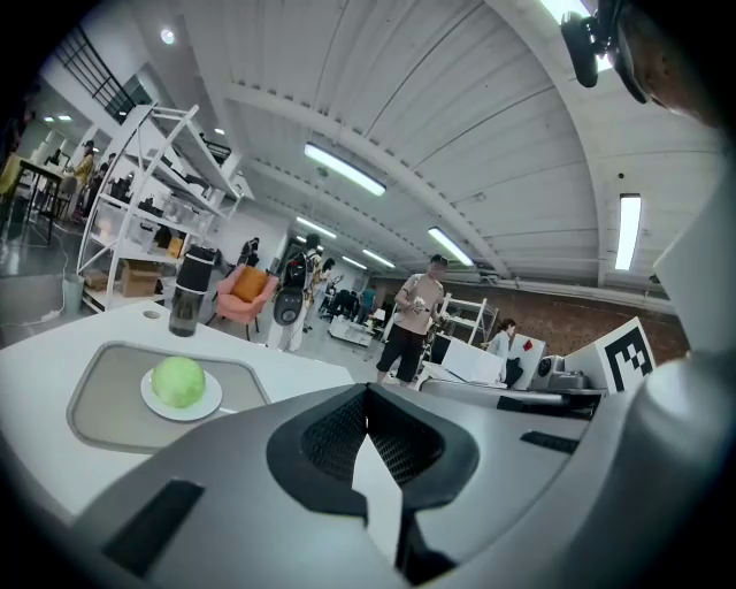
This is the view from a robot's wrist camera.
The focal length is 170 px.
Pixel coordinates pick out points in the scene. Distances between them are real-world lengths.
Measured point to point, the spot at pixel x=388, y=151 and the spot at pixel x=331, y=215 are 287.6 cm apart.
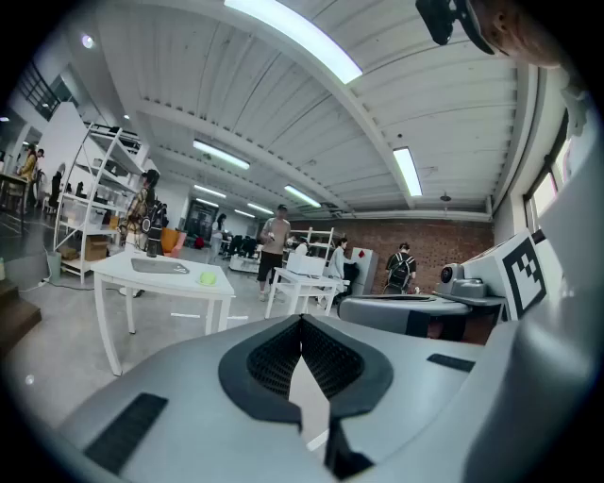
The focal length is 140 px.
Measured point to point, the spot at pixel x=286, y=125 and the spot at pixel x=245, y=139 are 94.2 cm apart.
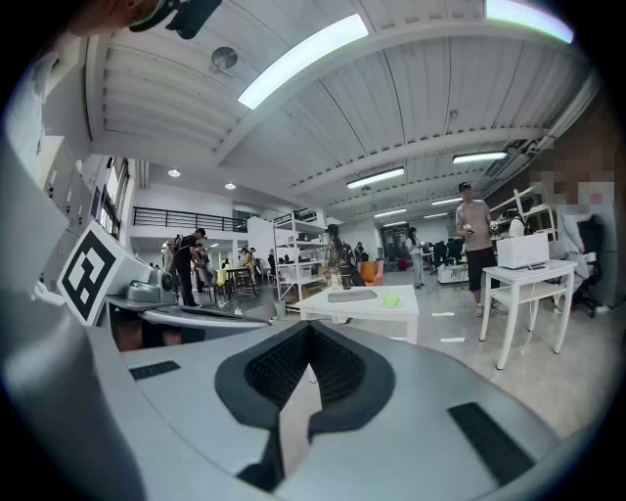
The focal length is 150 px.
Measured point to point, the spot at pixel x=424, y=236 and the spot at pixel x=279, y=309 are 629.6 cm apart.
